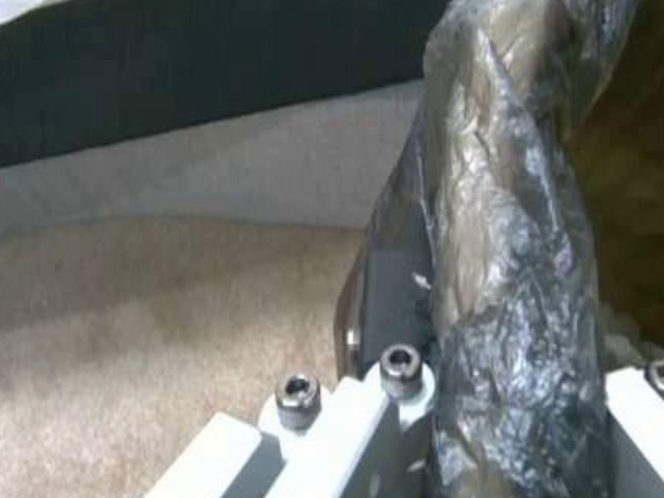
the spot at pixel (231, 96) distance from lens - 48.5 centimeters.
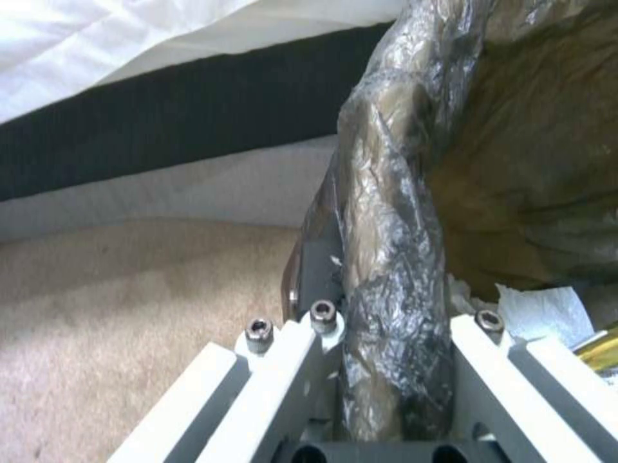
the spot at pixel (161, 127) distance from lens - 44.2 centimeters.
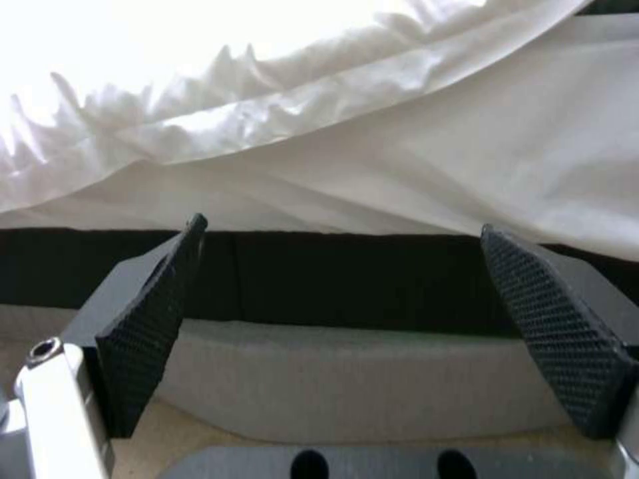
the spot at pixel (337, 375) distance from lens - 52.1 centimeters.
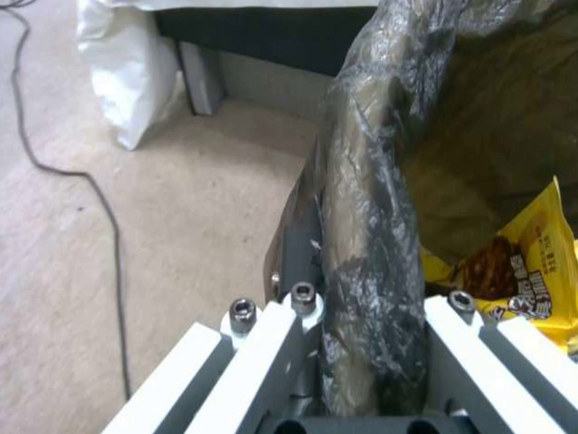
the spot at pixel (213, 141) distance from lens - 80.6 centimeters.
